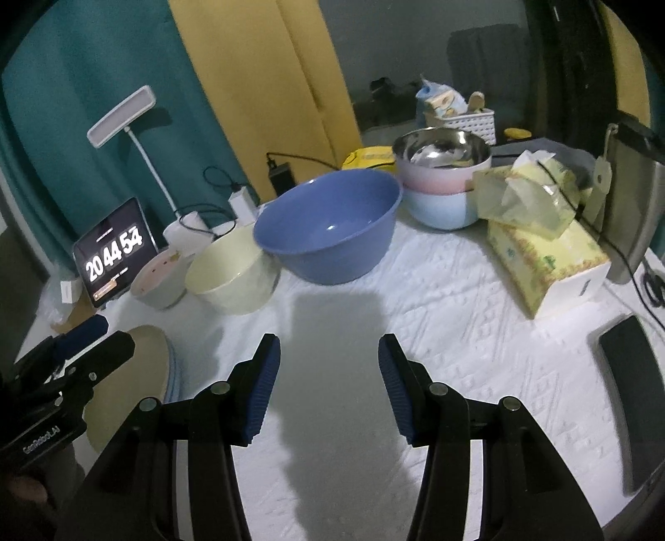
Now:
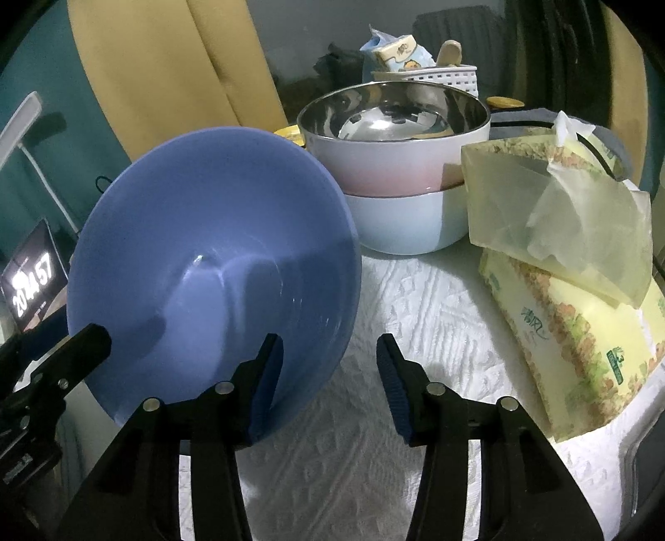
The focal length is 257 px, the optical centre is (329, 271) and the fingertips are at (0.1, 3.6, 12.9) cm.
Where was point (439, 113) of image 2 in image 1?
[466, 150]
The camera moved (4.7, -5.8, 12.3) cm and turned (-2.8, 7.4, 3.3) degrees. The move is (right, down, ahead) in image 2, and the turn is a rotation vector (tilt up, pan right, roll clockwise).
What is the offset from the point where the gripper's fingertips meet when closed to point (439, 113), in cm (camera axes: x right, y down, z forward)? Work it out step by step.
Same point in image 1: (466, 150)
Lens distortion: too large to triangulate
Depth by eye ≈ 13.5 cm
Right of the camera ≈ 7.3 cm
Down from the camera ≈ -10.5 cm
From the fingertips = (right, down, depth) - fingertips = (7.3, -10.5, 13.5) - (0.1, 3.6, 12.9) = (7.2, -14.1, 0.6) cm
Between the fingers? no
